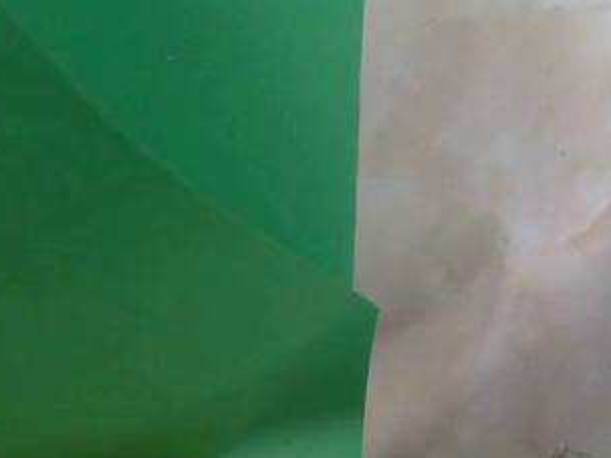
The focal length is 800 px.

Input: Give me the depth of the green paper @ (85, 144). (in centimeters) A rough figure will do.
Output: 8 centimeters
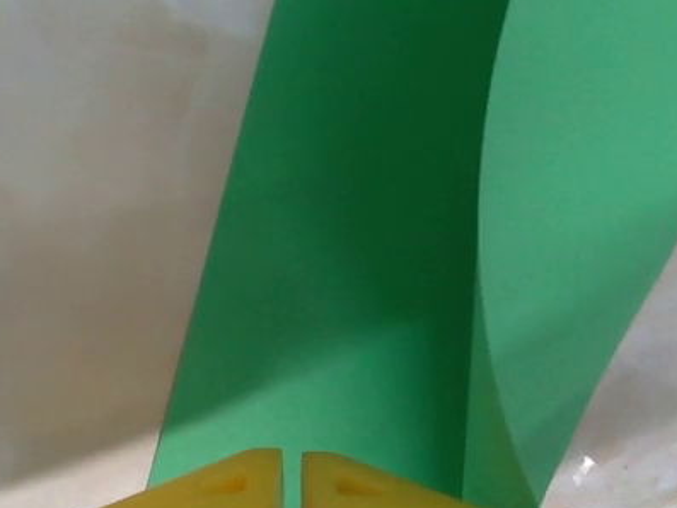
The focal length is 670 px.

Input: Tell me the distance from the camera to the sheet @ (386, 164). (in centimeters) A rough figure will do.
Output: 10 centimeters
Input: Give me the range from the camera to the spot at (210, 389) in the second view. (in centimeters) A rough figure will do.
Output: 10 centimeters
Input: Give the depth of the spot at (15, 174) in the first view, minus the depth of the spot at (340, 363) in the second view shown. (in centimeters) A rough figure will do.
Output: -4 centimeters
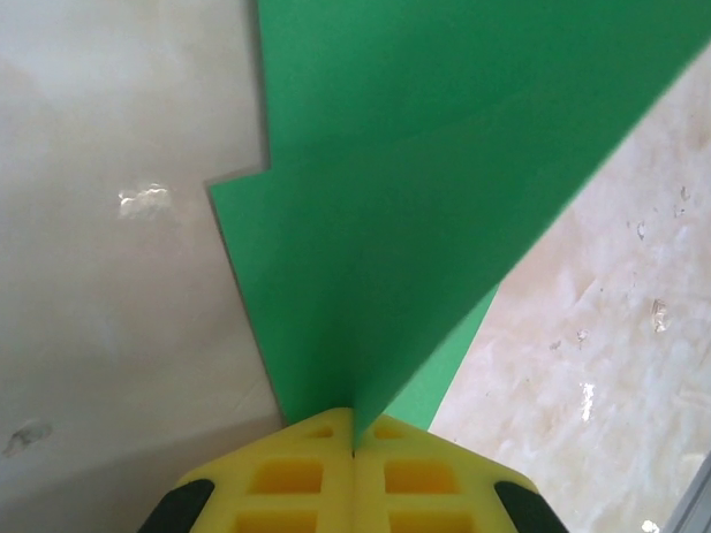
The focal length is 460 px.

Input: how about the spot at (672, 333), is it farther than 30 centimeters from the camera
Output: nope
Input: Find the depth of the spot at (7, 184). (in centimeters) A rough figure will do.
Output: 6 centimeters
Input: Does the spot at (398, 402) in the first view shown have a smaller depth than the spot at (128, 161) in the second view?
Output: nope
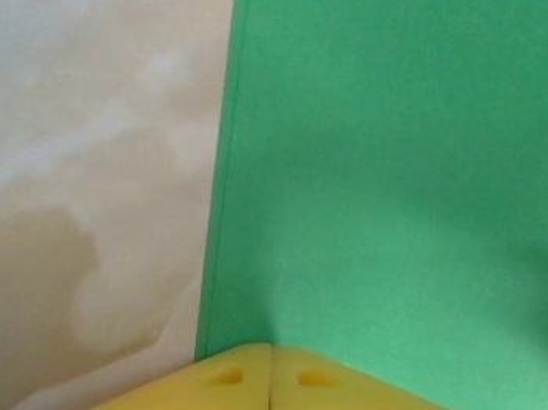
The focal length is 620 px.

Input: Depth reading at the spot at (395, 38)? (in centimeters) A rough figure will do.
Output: 7 centimeters
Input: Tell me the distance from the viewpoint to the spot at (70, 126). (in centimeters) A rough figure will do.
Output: 6 centimeters
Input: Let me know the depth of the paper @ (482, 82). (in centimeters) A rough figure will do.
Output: 8 centimeters
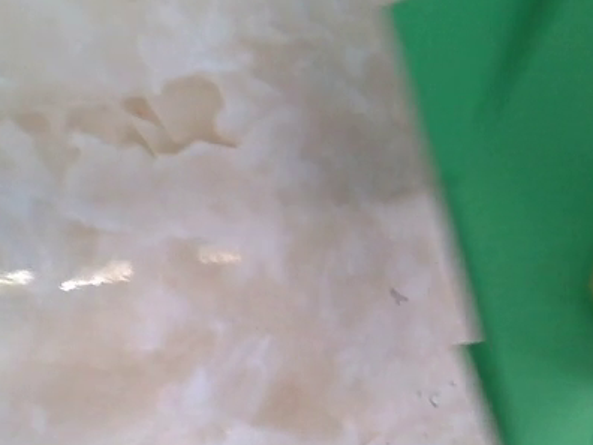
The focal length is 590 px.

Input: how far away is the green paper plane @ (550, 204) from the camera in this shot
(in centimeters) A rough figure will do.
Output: 14 centimeters
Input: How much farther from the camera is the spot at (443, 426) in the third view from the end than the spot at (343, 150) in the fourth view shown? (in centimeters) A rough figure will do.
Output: 4 centimeters
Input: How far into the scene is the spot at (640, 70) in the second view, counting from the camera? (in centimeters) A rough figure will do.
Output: 12 centimeters
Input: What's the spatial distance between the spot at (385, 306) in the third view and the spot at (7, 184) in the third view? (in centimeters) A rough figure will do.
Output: 6 centimeters
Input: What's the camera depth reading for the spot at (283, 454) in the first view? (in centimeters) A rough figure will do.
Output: 10 centimeters
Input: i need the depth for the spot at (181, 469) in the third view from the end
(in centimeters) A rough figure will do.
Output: 8 centimeters
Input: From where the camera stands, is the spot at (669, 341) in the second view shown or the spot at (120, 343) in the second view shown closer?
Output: the spot at (120, 343) in the second view shown
